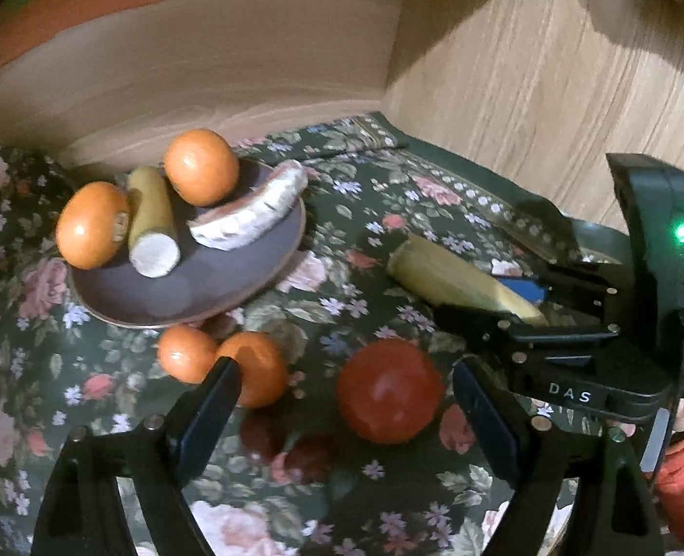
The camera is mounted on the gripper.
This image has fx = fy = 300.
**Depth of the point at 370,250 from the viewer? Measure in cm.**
22.8 cm, roughly.

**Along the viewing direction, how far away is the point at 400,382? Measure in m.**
It's 0.112 m away.

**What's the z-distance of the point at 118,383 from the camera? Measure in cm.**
12.9 cm from the camera.

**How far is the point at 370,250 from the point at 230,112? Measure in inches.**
Looks like 9.8 in.

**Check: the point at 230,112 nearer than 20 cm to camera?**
No

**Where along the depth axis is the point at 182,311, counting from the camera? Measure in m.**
0.159 m or so.

